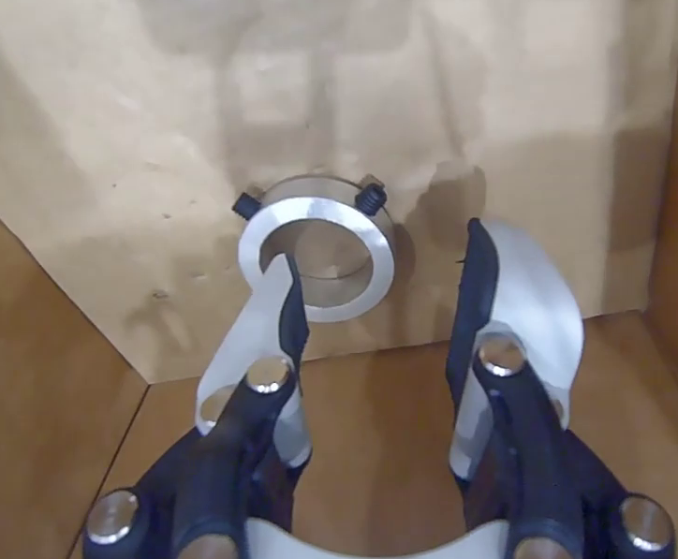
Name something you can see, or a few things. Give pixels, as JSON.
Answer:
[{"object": "metal collar ring", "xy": [347, 252]}]

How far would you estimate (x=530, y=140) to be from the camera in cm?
12.1

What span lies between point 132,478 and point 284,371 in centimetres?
13.2

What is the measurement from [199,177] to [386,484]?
0.385ft

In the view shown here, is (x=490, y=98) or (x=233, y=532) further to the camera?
(x=490, y=98)

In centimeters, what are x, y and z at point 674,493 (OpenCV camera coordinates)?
(9.5, 6.2, 11.6)

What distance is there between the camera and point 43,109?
5.27 inches

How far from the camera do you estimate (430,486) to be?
146 millimetres

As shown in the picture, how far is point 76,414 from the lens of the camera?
0.181 meters

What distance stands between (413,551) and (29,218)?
0.167 metres

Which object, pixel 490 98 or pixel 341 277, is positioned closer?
pixel 490 98

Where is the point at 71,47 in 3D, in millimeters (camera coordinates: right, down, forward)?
(-72, -62, 121)

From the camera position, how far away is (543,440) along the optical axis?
70mm

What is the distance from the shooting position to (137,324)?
19.3cm

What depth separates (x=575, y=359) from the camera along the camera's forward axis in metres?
0.087

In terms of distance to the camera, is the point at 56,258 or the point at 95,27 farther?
the point at 56,258

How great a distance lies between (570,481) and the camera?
64 millimetres

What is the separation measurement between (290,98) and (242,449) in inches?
3.56
